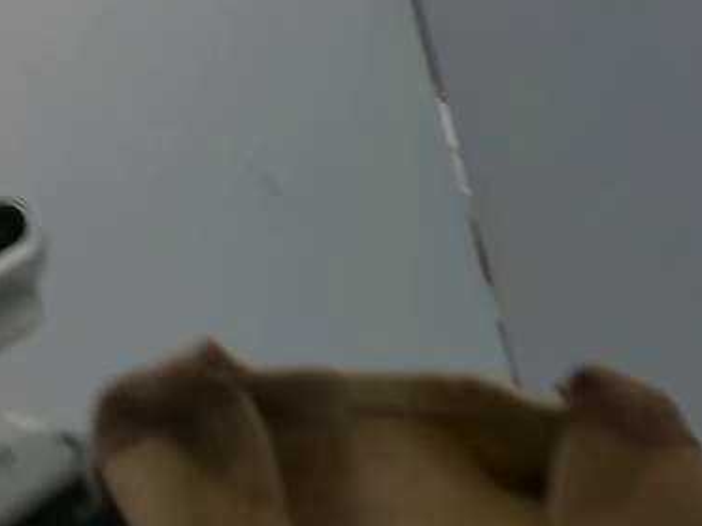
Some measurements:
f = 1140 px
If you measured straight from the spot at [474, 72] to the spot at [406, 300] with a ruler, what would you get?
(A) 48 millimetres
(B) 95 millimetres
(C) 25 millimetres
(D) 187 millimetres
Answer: D
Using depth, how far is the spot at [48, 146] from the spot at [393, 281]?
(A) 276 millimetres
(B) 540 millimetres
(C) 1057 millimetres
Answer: A
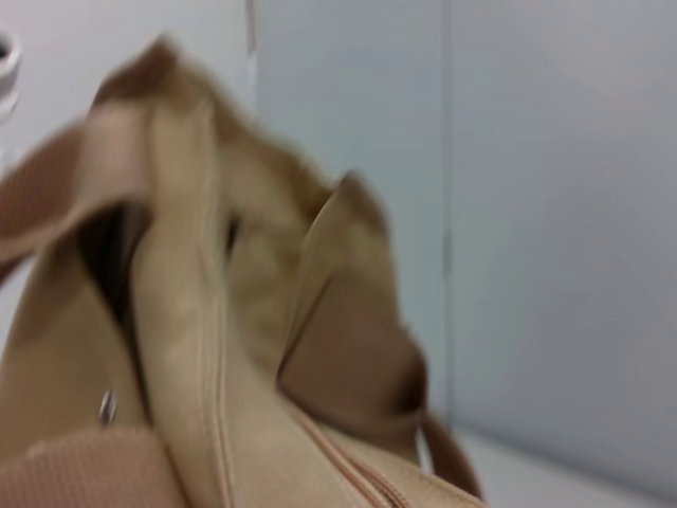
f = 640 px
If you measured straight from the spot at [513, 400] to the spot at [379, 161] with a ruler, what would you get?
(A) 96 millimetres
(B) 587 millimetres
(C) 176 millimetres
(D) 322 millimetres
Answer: D
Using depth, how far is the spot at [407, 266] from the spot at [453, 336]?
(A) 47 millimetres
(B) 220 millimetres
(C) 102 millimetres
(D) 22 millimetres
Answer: C
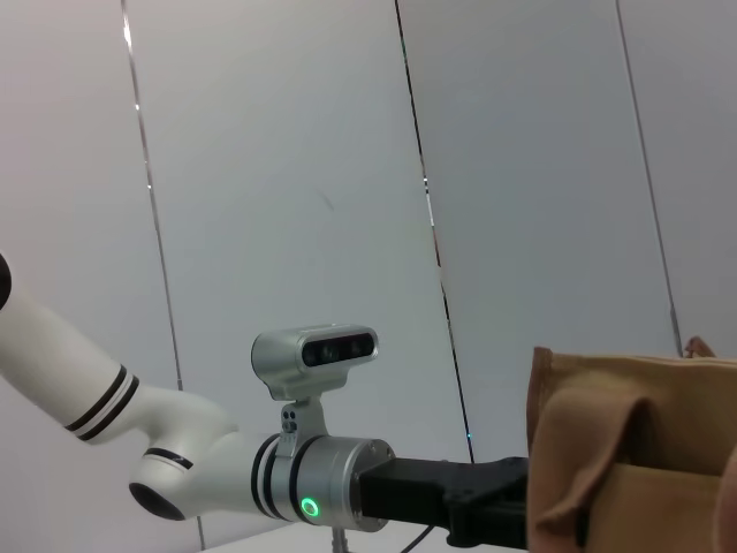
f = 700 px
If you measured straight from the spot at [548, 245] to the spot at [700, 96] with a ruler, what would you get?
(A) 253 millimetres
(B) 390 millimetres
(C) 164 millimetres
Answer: A
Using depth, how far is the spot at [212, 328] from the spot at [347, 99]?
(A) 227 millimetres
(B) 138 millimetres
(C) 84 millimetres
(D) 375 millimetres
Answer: D
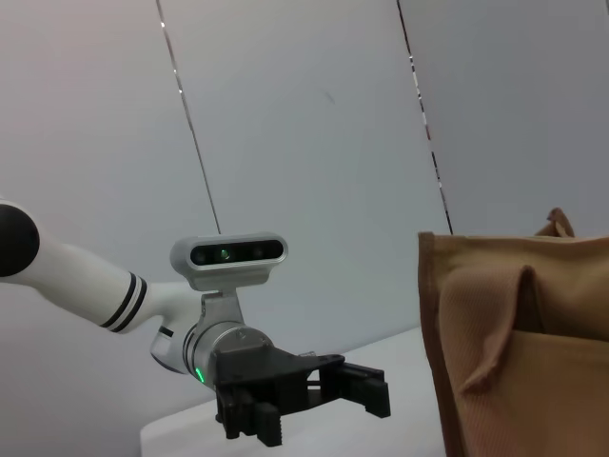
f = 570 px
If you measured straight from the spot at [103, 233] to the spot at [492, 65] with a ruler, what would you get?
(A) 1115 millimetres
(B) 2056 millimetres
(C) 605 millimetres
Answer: C
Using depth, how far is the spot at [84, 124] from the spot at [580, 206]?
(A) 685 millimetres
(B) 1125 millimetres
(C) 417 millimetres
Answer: A
